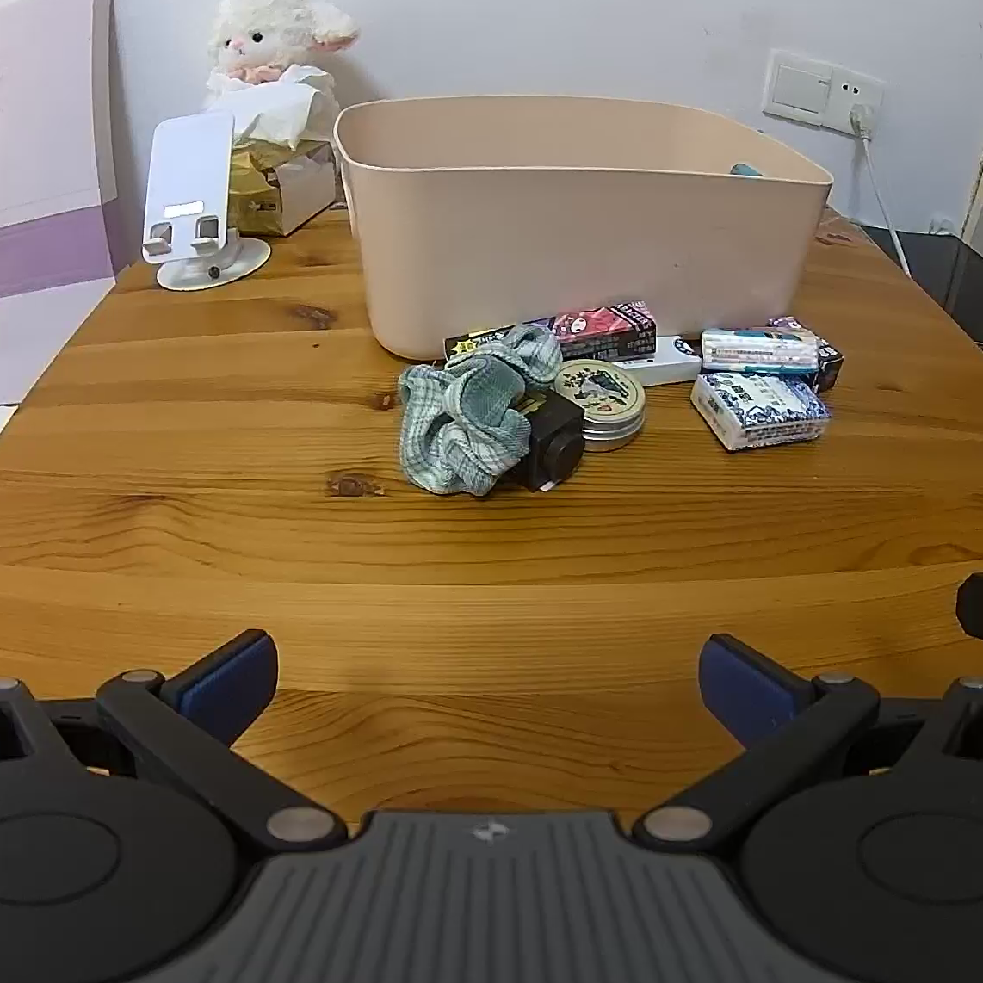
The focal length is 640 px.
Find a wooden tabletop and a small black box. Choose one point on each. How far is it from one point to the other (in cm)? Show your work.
Wooden tabletop: at (231, 526), depth ~ 26.6 cm
Small black box: at (554, 438), depth ~ 27.4 cm
Offset across the image ~ 14.6 cm
Depth offset = 27.4 - 26.6 = 0.8 cm
Total distance = sqrt(offset across the image**2 + depth offset**2) = sqrt(14.6**2 + 0.8**2) = 14.6 cm
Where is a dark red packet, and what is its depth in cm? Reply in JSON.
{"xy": [603, 325], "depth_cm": 32.0}
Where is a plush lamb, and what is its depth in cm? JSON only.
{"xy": [270, 34], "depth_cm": 47.9}
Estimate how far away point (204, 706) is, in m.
0.10
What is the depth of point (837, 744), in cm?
7.4
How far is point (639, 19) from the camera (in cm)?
56.6
